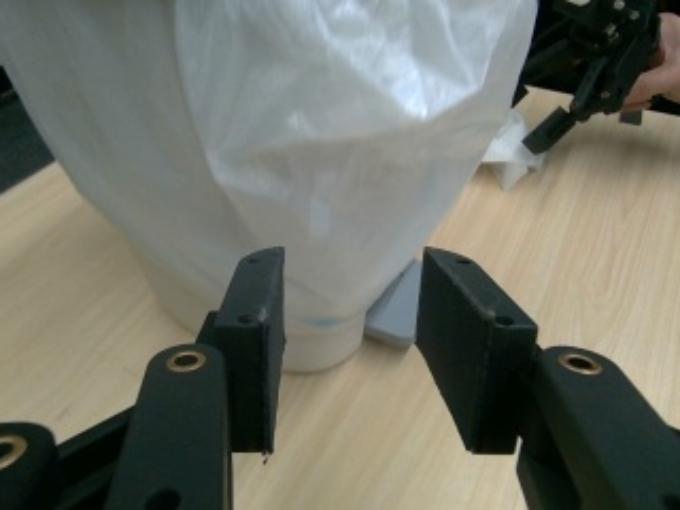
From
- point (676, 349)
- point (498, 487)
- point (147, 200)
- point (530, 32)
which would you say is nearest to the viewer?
point (530, 32)

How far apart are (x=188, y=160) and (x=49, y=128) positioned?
85 mm

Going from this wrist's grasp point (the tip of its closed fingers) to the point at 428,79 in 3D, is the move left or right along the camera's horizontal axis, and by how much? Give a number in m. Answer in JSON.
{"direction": "right", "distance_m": 0.024}

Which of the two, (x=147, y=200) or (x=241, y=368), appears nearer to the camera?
(x=241, y=368)

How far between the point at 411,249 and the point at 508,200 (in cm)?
22.7

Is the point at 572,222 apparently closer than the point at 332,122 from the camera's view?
No

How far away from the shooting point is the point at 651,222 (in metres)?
0.407

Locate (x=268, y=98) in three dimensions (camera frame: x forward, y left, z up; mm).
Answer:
(137, 22, 47)

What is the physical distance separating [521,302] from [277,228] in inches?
9.45

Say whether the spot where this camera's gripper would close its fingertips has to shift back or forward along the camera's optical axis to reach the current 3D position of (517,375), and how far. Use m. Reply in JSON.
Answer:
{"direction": "back", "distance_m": 0.037}

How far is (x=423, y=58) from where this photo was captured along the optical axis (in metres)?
0.144

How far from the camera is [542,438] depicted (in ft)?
0.234

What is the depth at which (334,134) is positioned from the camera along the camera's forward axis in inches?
5.56

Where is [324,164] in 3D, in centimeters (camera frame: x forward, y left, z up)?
(15.2, 0.5, 3.0)

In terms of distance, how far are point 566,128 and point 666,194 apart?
0.125 metres

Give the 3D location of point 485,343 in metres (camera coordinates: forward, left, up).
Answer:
(0.076, -0.023, -0.014)

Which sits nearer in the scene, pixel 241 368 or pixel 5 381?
pixel 241 368

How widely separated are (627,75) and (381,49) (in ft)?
1.070

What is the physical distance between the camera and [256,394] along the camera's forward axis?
2.98 inches

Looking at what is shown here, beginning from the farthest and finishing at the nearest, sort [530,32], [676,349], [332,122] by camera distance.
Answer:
1. [676,349]
2. [530,32]
3. [332,122]

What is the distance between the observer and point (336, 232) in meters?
0.181

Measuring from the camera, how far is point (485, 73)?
0.153 metres

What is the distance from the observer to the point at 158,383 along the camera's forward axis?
0.062 metres

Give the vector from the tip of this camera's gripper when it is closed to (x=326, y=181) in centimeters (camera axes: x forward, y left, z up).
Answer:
(4.5, 0.8, 3.3)

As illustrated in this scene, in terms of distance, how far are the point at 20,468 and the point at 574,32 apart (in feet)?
1.560

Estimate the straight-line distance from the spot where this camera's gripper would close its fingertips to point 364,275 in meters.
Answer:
0.102

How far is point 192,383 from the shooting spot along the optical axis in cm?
6.2
